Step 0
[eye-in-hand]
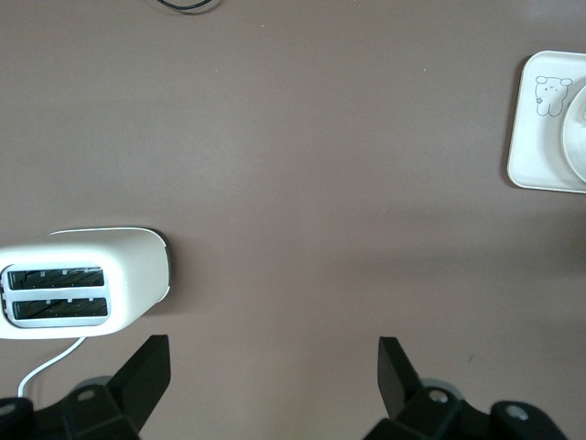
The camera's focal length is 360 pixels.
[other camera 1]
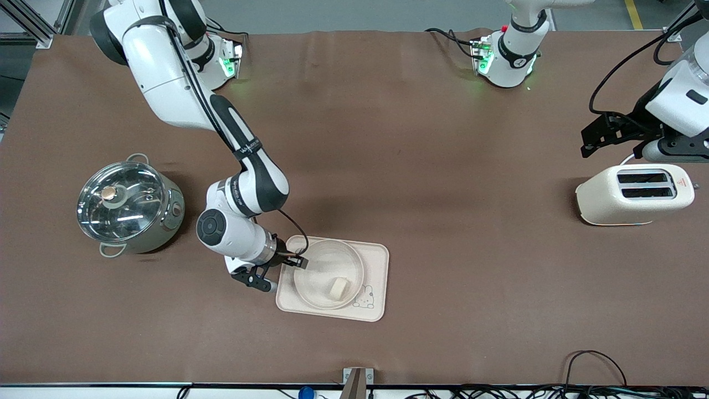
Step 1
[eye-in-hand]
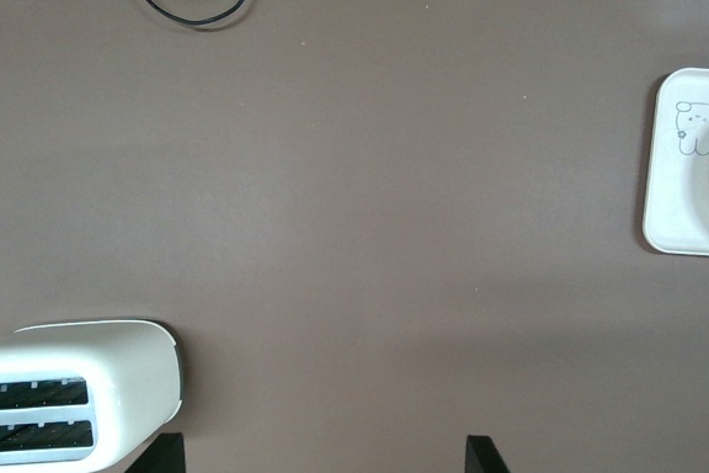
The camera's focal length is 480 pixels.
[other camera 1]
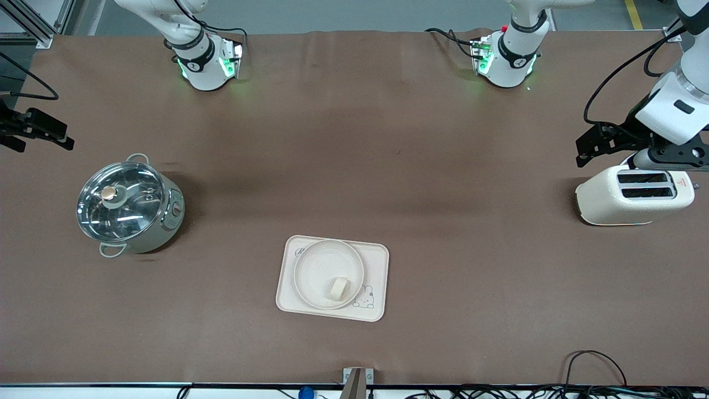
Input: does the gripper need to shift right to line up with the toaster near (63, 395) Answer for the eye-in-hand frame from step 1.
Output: nope
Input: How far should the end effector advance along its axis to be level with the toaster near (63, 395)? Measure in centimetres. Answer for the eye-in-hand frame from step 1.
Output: 31.3
